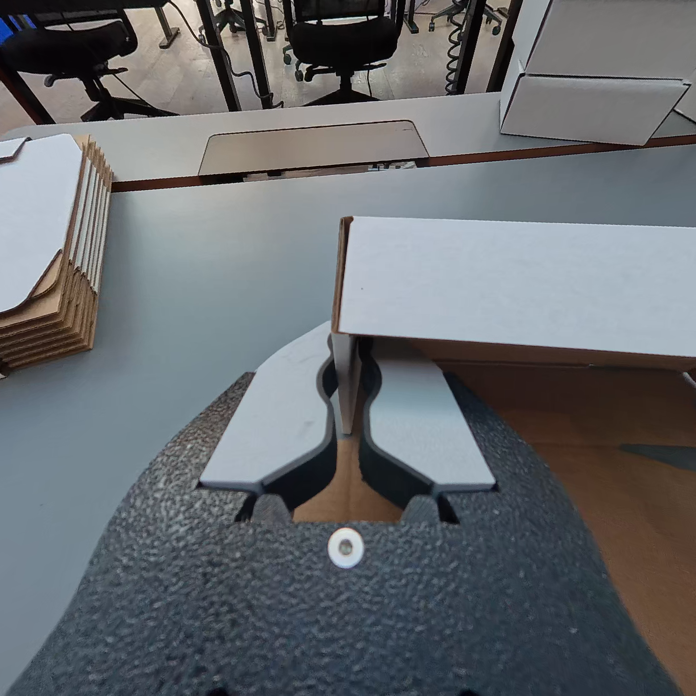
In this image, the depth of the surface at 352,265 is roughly 9 centimeters.
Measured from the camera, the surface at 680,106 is 36 centimeters away.
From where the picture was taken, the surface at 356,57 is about 142 centimeters away.
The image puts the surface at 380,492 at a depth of 7 centimeters.
